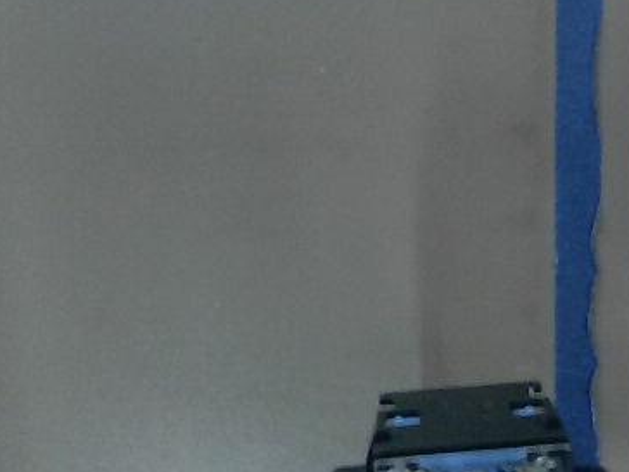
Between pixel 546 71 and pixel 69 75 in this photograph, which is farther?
pixel 69 75

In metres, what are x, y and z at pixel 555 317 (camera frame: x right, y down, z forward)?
(0.052, 0.018, 0.170)

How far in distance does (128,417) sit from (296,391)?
4.1 cm

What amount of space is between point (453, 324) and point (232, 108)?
69mm

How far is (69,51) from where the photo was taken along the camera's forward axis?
7.48 inches

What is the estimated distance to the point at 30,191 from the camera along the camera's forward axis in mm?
195

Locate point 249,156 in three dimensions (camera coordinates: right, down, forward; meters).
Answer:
(-0.014, -0.018, 0.182)

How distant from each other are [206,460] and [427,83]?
10.0cm

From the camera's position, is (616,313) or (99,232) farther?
(99,232)

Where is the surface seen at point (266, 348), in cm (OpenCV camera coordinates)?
(-1.1, 2.6, 18.5)

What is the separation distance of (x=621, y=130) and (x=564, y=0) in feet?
0.098

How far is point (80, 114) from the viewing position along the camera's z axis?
0.191 meters

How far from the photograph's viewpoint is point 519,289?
17.1cm

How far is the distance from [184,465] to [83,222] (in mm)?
61

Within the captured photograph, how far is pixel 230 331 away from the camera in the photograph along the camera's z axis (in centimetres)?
18.7

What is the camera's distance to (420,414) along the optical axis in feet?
0.490

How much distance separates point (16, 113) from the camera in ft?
0.638

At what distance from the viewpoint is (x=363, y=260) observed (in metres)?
0.178

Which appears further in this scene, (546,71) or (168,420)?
(168,420)

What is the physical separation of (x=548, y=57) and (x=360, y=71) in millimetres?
41

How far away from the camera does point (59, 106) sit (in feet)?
0.630
